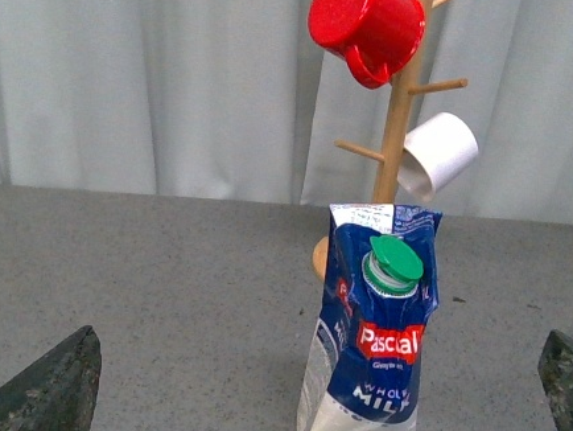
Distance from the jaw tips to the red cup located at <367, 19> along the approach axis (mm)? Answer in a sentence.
For the fingertips to be even with the red cup located at <367, 19>, the arm must advance 347 mm.

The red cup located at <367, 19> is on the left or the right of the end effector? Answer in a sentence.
With the gripper as reference, the red cup located at <367, 19> sits to the right.

